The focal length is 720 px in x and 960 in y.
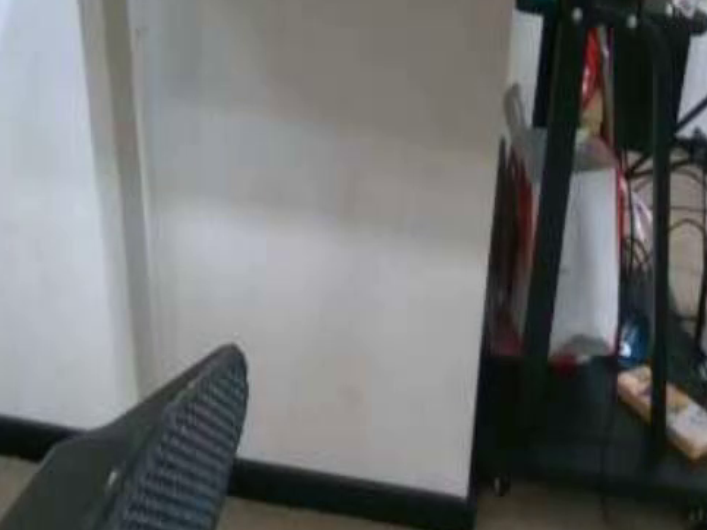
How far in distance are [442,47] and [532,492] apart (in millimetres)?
550

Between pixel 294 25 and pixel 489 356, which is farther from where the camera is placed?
pixel 489 356

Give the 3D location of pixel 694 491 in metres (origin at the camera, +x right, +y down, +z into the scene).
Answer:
(0.505, 0.253, 0.981)

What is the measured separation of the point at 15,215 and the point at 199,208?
0.814 feet

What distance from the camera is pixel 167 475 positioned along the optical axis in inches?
3.74

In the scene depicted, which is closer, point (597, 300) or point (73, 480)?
point (73, 480)

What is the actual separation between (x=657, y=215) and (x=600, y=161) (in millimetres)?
138

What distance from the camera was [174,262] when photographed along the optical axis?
0.97 m

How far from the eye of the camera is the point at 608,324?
112.6 centimetres

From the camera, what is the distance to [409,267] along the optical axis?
0.91m

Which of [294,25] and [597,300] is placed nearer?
[294,25]

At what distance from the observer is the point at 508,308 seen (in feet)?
3.94

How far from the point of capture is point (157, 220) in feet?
3.16

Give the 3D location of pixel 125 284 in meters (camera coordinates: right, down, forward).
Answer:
(-0.258, 0.019, 0.888)

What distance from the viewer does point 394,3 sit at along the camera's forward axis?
0.82 metres

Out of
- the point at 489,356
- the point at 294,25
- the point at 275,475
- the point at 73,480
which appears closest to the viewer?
the point at 73,480

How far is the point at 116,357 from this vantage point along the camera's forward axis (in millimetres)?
923

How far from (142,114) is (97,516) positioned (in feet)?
2.90

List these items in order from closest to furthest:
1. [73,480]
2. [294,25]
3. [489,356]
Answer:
[73,480], [294,25], [489,356]

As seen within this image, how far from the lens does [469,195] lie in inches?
34.15

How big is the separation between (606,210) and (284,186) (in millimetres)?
516

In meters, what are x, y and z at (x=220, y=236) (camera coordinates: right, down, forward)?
(-0.161, -0.026, 0.951)

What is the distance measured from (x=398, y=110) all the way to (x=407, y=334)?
0.22 meters
